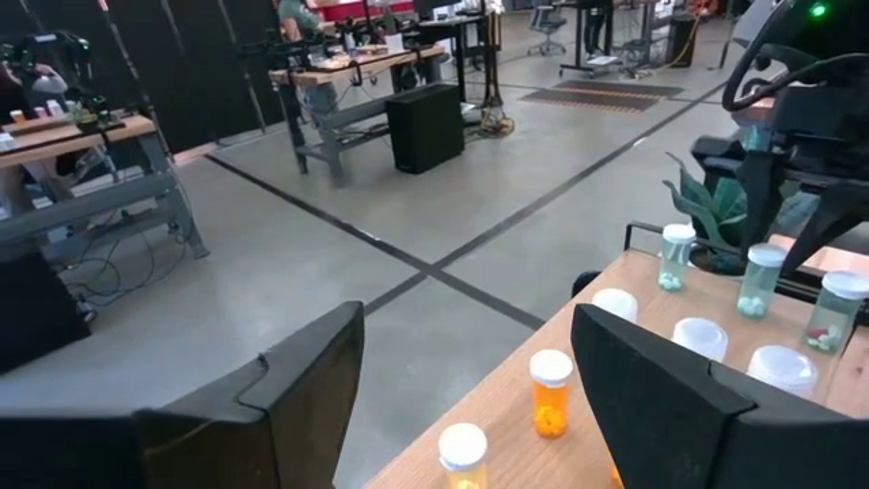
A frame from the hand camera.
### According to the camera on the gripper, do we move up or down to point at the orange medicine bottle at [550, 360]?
down

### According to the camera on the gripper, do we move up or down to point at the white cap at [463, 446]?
down

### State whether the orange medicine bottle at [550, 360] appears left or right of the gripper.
right

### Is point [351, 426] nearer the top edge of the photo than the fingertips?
no

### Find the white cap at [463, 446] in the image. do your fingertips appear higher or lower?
higher

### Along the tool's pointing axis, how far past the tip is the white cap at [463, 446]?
roughly 91 mm

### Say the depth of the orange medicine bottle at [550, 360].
roughly 284 mm

